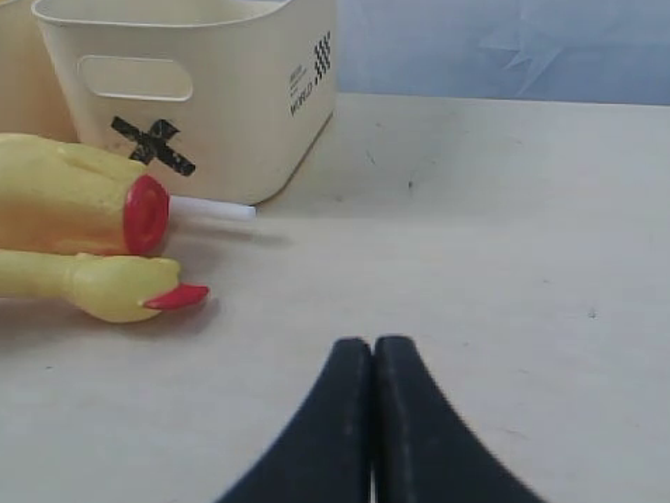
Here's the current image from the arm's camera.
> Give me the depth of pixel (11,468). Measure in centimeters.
34.6
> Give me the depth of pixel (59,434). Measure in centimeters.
36.0
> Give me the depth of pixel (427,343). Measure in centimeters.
39.4
